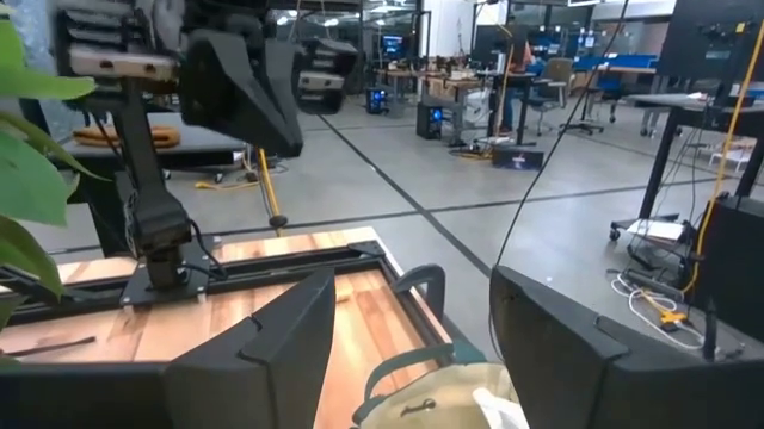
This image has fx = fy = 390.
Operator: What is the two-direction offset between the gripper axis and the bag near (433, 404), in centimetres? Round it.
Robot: right: 4 cm / down: 20 cm
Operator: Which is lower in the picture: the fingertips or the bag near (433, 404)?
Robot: the bag near (433, 404)
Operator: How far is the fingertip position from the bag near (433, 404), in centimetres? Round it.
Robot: 25 cm
